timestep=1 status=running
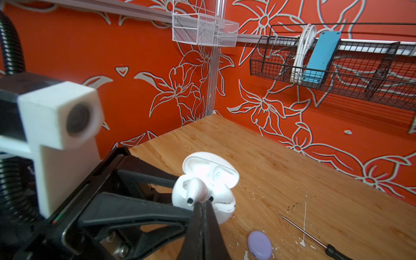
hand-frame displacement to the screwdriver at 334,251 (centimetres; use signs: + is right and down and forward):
27.7, 27.1, 9.7
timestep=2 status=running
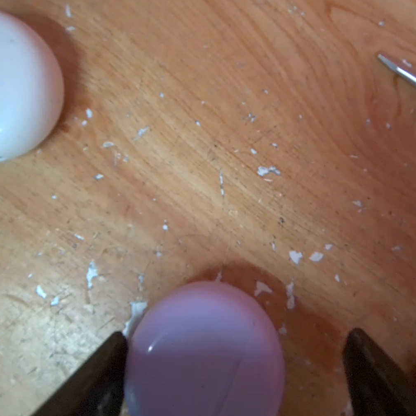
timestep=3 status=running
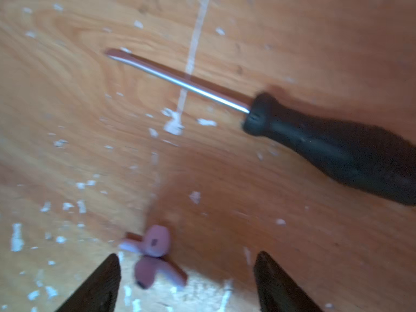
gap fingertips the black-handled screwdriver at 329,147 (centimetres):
8.5
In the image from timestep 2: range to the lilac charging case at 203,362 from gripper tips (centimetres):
1.6
